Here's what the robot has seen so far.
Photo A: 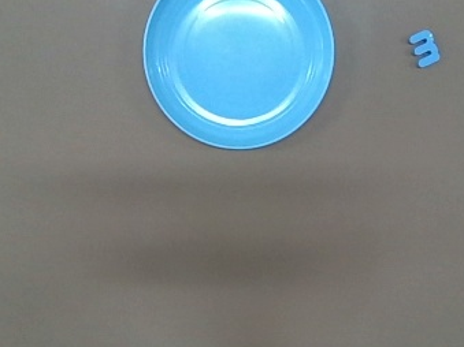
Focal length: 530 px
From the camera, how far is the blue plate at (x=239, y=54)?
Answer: Close to 56.7cm.
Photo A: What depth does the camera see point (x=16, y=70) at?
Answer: I'd say 57.5cm.
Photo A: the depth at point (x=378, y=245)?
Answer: Point (x=378, y=245) sits about 62.4cm away.
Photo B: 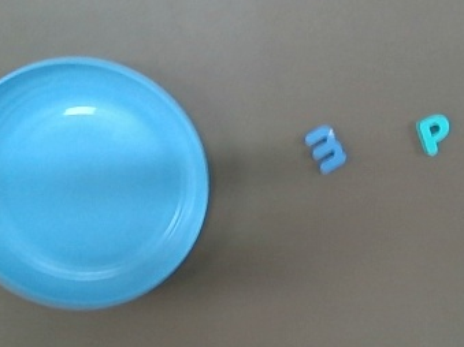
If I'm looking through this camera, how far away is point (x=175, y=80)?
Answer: It's 42.6cm away.
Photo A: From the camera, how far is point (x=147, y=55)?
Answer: Depth: 55.0cm.
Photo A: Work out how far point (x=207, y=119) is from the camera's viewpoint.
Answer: Roughly 57.9cm from the viewpoint.
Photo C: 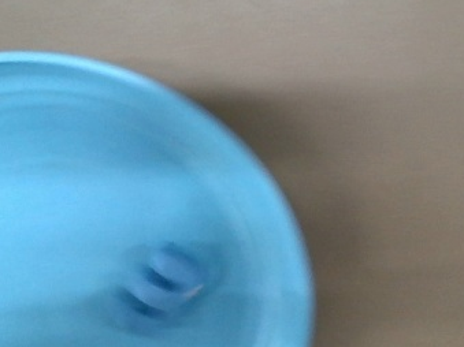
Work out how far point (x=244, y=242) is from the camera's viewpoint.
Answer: It's roughly 20.4cm from the lens.
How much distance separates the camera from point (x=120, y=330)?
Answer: Somewhere near 21.6cm.
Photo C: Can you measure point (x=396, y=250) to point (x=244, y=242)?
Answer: Roughly 6.8cm.
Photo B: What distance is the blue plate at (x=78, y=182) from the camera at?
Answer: About 42.6cm.
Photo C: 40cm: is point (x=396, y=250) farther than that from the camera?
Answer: no
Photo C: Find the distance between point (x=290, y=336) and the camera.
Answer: 20.5cm from the camera.
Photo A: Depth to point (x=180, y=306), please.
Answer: Depth: 64.2cm.
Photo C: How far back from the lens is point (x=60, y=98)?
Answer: Close to 18.8cm.
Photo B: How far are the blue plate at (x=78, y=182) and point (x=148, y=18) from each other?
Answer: 14.1cm
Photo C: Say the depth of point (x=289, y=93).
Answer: The camera is 20.5cm from point (x=289, y=93).
